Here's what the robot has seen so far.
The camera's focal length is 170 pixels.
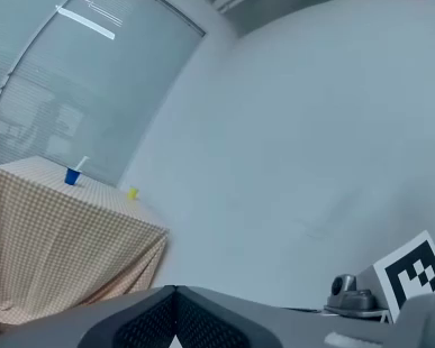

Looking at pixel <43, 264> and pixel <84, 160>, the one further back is pixel <84, 160>.
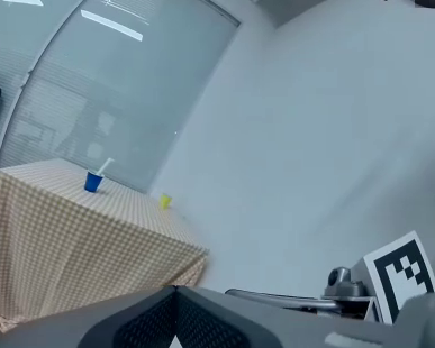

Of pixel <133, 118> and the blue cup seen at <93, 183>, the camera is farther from pixel <133, 118>.
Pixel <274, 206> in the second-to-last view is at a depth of 25.0 inches.
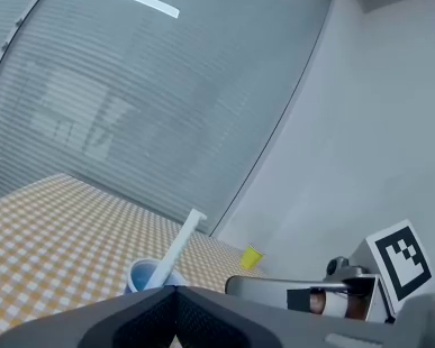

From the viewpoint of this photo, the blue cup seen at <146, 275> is 6.3 inches away.
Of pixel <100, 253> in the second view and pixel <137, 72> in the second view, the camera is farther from pixel <137, 72> in the second view.
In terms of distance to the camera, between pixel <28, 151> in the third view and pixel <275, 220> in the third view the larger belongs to pixel <275, 220> in the third view.
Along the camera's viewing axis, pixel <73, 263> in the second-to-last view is 14.6 inches out.
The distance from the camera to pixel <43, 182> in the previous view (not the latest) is 13.8 inches.
